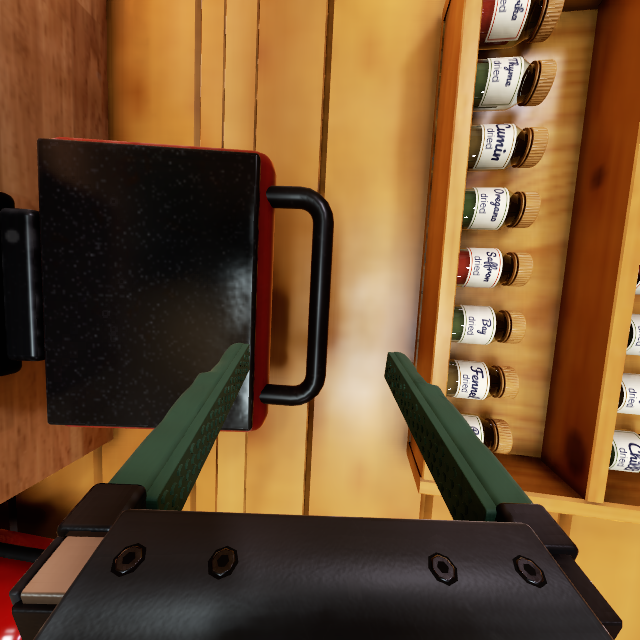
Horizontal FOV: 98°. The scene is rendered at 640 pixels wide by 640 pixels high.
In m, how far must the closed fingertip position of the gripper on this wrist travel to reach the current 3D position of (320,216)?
0.169

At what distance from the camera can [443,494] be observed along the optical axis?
9.1 centimetres

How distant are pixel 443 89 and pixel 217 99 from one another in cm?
31.5

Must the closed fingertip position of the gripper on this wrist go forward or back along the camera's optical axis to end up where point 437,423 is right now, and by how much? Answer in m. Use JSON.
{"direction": "back", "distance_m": 0.064}

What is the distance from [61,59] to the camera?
366 millimetres

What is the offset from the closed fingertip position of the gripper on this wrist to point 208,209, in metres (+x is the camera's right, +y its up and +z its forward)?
(-0.105, 0.130, 0.099)

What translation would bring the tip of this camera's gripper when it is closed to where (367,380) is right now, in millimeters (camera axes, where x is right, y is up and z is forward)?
(72, -66, 250)

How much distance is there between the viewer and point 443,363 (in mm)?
309

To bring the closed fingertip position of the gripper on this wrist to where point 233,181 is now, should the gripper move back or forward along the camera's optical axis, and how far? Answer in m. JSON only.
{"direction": "forward", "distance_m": 0.098}

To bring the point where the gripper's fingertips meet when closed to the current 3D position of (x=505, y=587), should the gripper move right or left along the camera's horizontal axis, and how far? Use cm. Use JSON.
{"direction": "right", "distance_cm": 3.1}

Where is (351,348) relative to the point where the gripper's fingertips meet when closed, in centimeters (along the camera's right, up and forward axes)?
(4.8, -1.8, 24.9)

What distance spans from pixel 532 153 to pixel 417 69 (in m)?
0.197

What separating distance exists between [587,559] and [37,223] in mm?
790

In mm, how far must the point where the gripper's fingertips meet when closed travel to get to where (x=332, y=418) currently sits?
292

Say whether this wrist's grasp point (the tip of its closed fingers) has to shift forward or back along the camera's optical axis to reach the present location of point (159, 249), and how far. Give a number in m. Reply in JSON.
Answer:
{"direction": "forward", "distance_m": 0.101}

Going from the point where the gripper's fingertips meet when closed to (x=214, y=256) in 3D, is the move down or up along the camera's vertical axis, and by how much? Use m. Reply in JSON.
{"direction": "up", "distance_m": 0.086}

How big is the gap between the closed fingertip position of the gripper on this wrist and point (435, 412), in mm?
75

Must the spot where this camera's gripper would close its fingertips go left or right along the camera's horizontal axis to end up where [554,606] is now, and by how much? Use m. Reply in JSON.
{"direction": "right", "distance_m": 0.037}

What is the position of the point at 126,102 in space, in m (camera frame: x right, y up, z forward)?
(-0.301, 0.338, 0.433)

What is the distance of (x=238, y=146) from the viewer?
16.33 inches
